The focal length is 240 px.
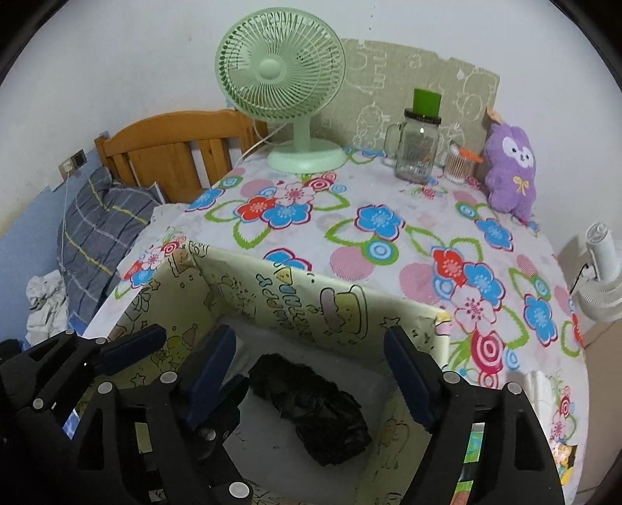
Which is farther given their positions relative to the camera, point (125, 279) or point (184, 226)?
point (184, 226)

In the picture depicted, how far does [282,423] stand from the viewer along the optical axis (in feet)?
0.525

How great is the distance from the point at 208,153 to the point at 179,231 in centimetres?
44.3

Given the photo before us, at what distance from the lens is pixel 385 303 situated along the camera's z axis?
0.438 feet

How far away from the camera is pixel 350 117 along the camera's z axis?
490mm

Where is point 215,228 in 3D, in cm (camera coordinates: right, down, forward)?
(-14.1, -5.7, 33.8)

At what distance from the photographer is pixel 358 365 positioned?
0.609ft

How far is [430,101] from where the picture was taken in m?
0.305

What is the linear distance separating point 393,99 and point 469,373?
0.542 m

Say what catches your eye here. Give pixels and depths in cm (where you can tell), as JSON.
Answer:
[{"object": "black bundled bag", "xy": [311, 408], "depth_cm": 13.7}, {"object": "green fan", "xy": [288, 86], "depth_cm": 28.6}, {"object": "purple plush", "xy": [511, 171]}, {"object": "small cup", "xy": [459, 165], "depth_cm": 40.5}, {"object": "yellow cartoon-print box", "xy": [319, 299], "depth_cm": 14.9}, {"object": "green cap", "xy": [427, 102], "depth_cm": 30.8}]

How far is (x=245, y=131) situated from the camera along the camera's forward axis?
54.5cm

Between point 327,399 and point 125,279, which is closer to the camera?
point 327,399

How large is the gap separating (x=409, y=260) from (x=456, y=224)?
14.0cm

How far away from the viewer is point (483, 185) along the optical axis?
1.424 ft

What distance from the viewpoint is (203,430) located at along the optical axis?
6.8cm

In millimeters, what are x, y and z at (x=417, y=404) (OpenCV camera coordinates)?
(39, 49, 69)

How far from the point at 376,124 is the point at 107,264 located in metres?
0.909

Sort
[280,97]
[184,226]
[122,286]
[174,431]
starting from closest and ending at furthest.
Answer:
[174,431] < [122,286] < [280,97] < [184,226]
